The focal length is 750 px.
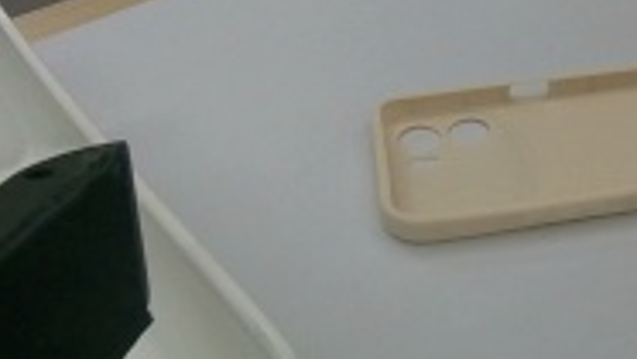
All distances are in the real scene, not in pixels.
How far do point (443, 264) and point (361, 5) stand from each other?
22.6 cm

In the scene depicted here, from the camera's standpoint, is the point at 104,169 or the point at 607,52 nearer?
the point at 104,169

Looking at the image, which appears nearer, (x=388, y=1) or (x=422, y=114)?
(x=422, y=114)

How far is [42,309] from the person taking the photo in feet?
0.247

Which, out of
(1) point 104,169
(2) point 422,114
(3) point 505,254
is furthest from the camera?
(2) point 422,114

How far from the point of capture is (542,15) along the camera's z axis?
0.399 metres

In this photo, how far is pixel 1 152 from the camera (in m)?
0.336

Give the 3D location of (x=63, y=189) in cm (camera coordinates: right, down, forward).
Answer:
(-2.5, 0.1, 8.0)

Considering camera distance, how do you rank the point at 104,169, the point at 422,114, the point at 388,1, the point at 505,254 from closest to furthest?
the point at 104,169 < the point at 505,254 < the point at 422,114 < the point at 388,1

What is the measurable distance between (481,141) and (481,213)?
0.059m

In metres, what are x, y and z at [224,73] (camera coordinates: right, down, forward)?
(-0.047, -0.056, 0.398)

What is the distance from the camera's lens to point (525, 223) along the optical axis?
26.7 cm

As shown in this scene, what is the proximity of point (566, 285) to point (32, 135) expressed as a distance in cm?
22.5

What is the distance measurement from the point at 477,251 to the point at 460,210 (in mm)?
22

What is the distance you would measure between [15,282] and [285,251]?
8.30 inches

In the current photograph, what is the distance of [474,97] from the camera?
33.6cm

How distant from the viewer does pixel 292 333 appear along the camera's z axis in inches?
9.82

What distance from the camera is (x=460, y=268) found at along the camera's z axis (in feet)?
0.849

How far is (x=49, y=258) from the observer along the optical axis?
0.076 metres

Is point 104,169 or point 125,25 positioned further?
point 125,25

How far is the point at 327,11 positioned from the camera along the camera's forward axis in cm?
44.2

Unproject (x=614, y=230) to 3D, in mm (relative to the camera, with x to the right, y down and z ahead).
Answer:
(108, 19, 260)

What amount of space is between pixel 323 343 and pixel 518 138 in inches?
5.06
